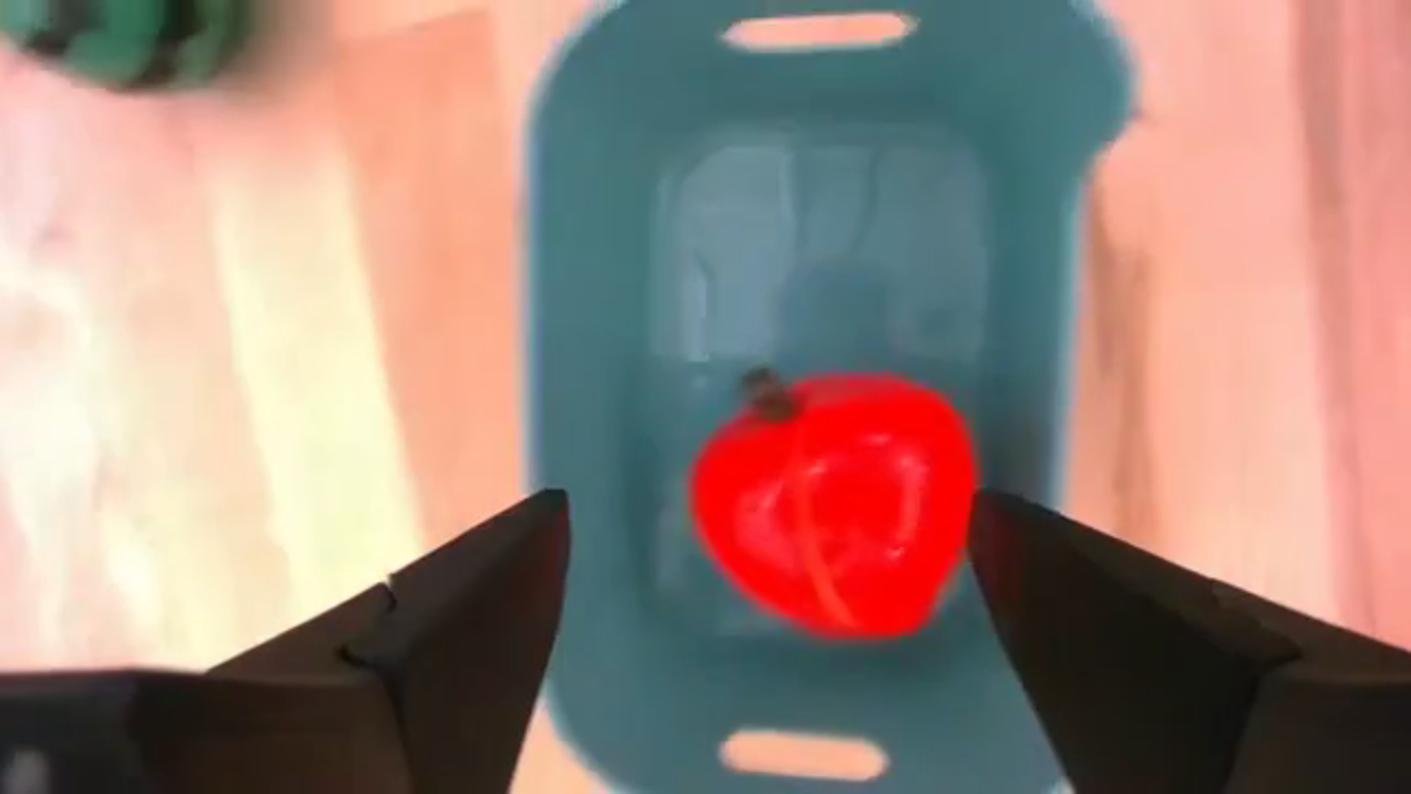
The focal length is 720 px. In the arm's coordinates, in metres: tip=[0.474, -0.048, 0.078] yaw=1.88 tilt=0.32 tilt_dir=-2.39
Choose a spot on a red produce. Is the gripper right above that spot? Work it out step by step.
Red produce: at (836, 501)
Spot straight below the gripper: (784, 497)
Gap right in the image ≈ 0.009 m
Gap up in the image ≈ 0.000 m
Image right, in the arm's axes = (cos(yaw), sin(yaw)) = (cos(1.88), sin(1.88)) = (-0.304, 0.953)
Image up, in the arm's axes = (-sin(yaw), cos(yaw)) = (-0.953, -0.304)
Move = gap right × image right + gap up × image up = 0.009 × (-0.304, 0.953) + 0.000 × (-0.953, -0.304) = (-0.003, 0.009) m
Target = tip + move = (0.474, -0.048) + (-0.003, 0.009) = (0.471, -0.039) m
Length of the move = √((-0.003)² + 0.009²) = 0.009 m
Lined up (within 0.02 m)? 0.009 < 0.02, so yes
